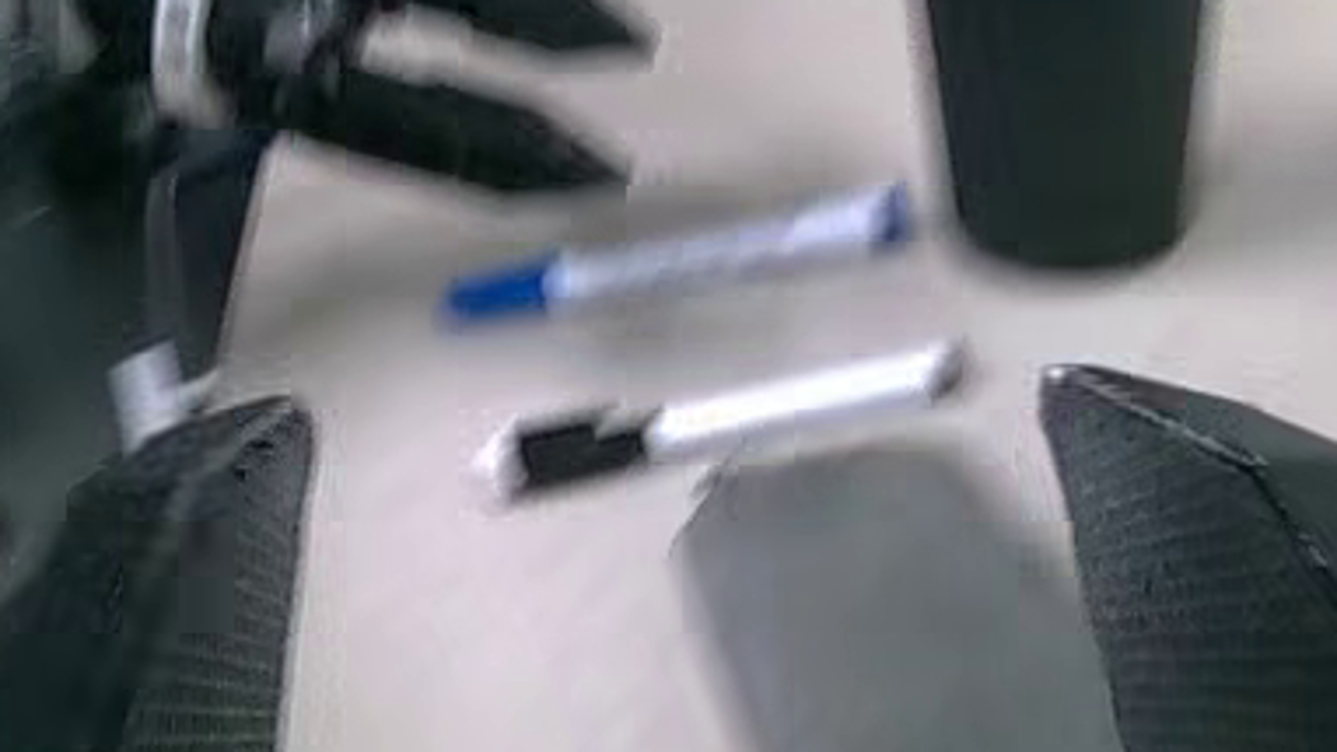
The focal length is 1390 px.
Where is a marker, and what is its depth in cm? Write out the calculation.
Pixel: (845, 229)
Edges: (445, 306), (912, 213)
Apparent span = √((912 - 445)² + (306 - 213)²) = 476 px
True span ≈ 13.4 cm
Distance from the camera = focal length × true span / apparent span = 1390 × 13.4 / 476 = 39.1 cm
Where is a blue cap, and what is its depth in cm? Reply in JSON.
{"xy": [512, 292], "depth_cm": 39.5}
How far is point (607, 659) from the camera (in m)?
0.270
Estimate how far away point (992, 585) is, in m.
0.248
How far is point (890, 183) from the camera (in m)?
0.405
